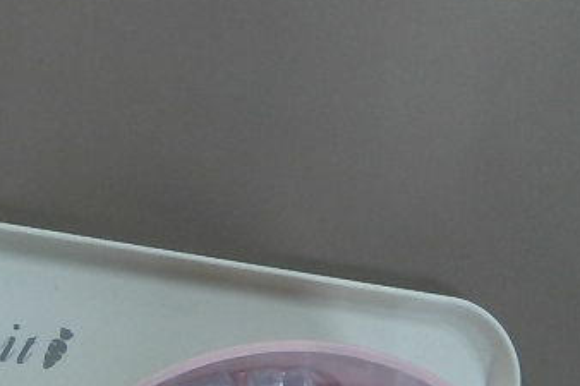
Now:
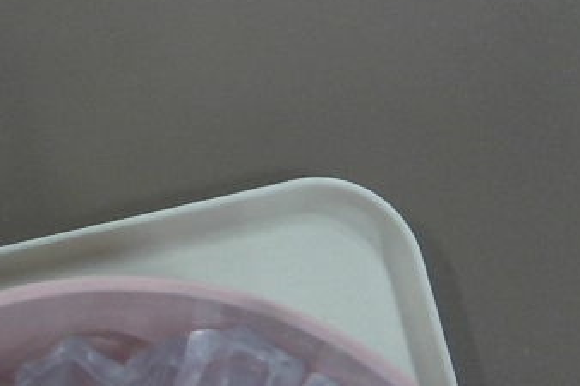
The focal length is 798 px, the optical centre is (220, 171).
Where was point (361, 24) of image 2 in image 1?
[532, 196]
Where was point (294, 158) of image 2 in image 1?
[450, 277]
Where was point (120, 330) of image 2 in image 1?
out of view
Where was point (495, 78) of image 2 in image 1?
out of view
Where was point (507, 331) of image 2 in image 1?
out of view
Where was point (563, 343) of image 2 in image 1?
out of view
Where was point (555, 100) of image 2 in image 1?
out of view
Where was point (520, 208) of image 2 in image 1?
out of view
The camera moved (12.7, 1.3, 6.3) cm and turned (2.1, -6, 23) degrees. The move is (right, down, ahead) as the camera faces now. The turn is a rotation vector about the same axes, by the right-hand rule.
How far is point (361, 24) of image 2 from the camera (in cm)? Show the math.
Same point in image 1: (532, 196)
Lens distortion: small
Corrected for the turn = (532, 196) rotated by (-2.1, 6, -23) degrees = (620, 80)
Shift in x = 620 - 361 = 259 px
Pixels from centre = 620 - 220 = 400 px
Depth = (focal length * move right - pixels from centre * move ahead) / shift = (798 * 12.7 - 400 * 6.3) / 259 = (10134.6 - 2520) / 259 = 7614.6 / 259 = 29.4 cm
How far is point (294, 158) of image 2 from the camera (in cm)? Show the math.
Same point in image 1: (450, 277)
Lens distortion: small
Corrected for the turn = (450, 277) rotated by (-2.1, 6, -23) degrees = (573, 191)
Shift in x = 573 - 294 = 279 px
Pixels from centre = 573 - 220 = 353 px
Depth = (focal length * move right - pixels from centre * move ahead) / shift = (798 * 12.7 - 353 * 6.3) / 279 = (10134.6 - 2223.9) / 279 = 7910.7 / 279 = 28.4 cm
